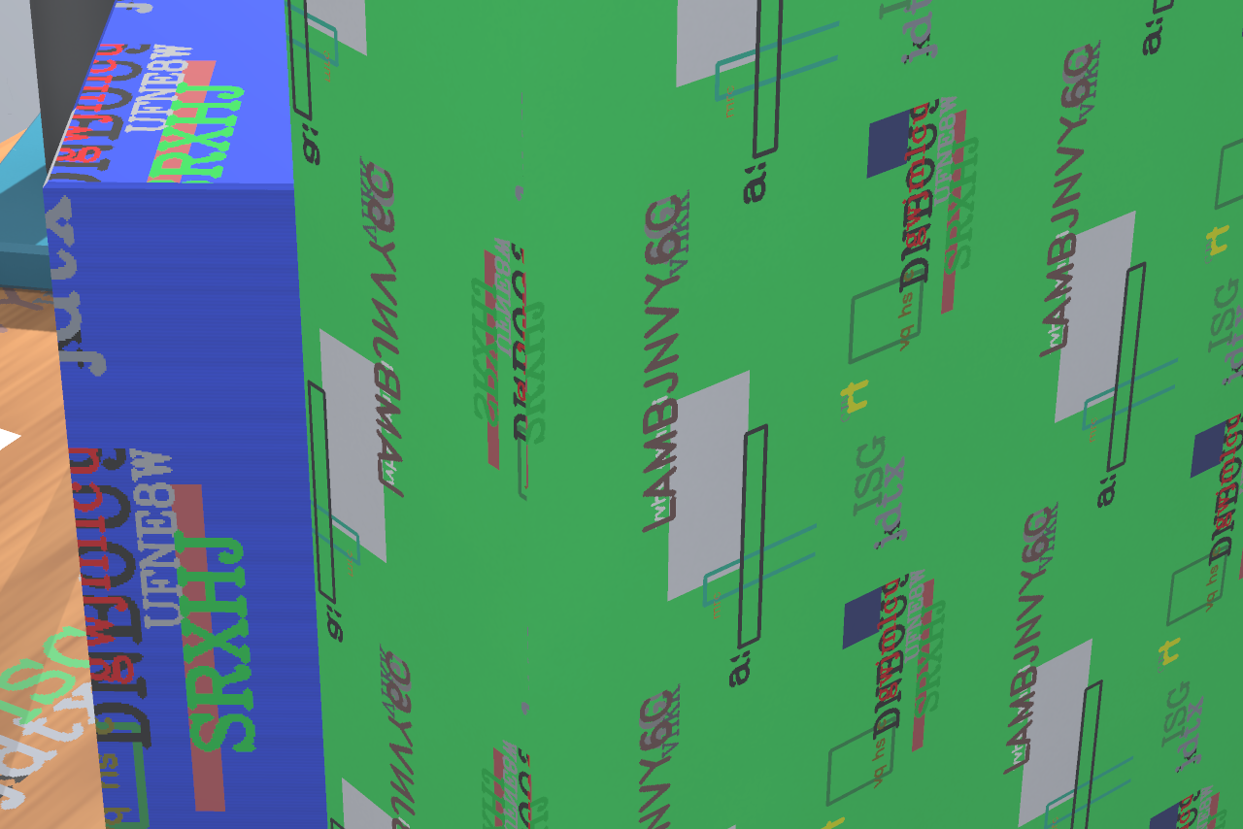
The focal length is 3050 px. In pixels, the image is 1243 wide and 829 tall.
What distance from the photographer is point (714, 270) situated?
0.405 meters

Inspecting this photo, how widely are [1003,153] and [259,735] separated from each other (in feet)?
0.630

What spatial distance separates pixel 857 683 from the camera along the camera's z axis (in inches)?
18.22

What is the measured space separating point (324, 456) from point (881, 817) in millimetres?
110

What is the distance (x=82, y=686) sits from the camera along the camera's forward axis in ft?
2.369

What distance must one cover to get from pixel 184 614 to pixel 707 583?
14.0 cm

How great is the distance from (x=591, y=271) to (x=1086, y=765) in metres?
0.168

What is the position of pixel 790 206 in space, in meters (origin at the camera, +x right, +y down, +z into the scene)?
(0.023, -0.028, 0.410)

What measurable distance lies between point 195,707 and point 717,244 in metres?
0.186

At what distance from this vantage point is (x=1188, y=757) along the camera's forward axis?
53.5 cm

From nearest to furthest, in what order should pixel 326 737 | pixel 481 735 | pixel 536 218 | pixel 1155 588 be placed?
pixel 536 218 → pixel 481 735 → pixel 326 737 → pixel 1155 588

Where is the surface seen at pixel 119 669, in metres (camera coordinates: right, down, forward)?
(-0.089, 0.045, 0.544)

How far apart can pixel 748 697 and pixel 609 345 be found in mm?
73

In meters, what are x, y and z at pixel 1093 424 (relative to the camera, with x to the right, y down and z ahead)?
(0.074, 0.002, 0.476)

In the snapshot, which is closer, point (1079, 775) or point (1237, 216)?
point (1237, 216)

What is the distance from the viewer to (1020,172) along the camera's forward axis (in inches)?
17.28

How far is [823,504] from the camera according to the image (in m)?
0.440

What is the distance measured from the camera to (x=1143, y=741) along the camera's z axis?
523mm

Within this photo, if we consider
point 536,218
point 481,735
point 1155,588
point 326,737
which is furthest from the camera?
point 1155,588

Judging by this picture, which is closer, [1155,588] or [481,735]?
[481,735]

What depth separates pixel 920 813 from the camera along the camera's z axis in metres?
0.488

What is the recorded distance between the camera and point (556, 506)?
1.323 feet

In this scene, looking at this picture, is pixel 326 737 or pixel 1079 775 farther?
pixel 1079 775
